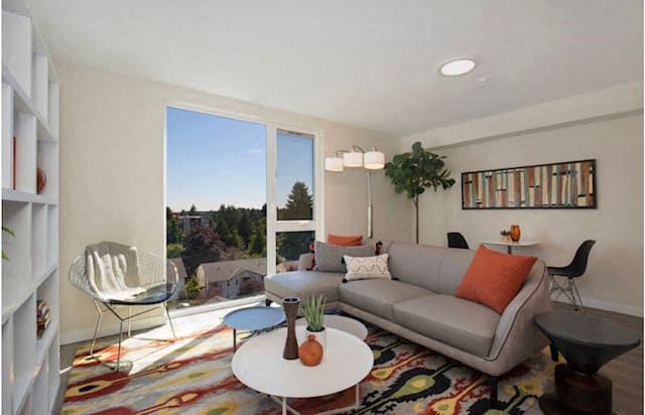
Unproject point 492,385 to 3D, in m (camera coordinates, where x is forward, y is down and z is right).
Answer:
(1.95, 1.05, 1.01)

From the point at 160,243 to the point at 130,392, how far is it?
1.62 m

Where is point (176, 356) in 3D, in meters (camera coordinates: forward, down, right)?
(2.63, 1.19, -1.16)

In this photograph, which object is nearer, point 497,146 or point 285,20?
point 285,20

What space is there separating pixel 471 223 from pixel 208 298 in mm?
3995

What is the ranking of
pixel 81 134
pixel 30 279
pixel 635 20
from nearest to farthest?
pixel 30 279
pixel 635 20
pixel 81 134

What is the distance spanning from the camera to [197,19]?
7.73 ft

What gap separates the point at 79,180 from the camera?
3018mm

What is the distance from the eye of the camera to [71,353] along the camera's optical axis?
108 inches

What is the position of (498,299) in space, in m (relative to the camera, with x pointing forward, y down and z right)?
(2.27, 0.63, 1.21)

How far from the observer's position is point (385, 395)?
2021 millimetres

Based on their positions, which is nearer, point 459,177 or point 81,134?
point 81,134

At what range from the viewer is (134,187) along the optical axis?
10.8 feet

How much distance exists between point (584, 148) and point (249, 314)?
14.2ft

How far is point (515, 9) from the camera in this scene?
2240 millimetres

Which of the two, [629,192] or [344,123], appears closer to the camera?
[629,192]

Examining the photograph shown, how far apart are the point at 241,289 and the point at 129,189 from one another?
5.74ft

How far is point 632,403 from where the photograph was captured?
196 cm

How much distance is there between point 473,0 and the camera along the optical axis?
2.15 m

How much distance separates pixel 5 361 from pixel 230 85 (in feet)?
9.82

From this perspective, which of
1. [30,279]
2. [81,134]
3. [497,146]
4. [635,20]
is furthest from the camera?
[497,146]

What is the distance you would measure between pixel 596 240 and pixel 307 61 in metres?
3.93

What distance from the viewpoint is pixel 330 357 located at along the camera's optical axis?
186 centimetres
